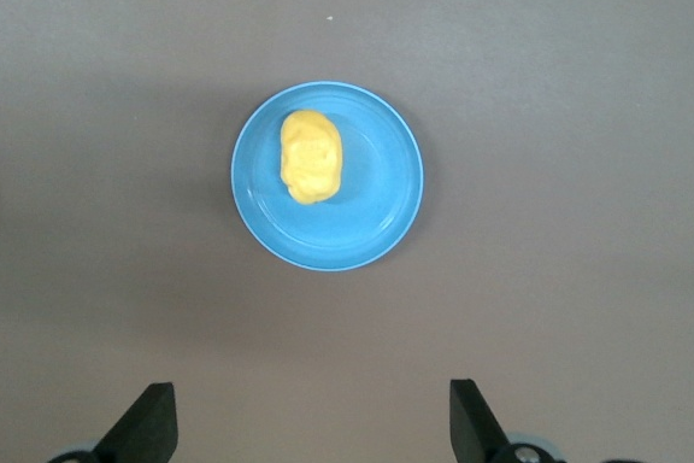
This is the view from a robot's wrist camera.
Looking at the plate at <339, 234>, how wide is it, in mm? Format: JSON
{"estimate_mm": 197}
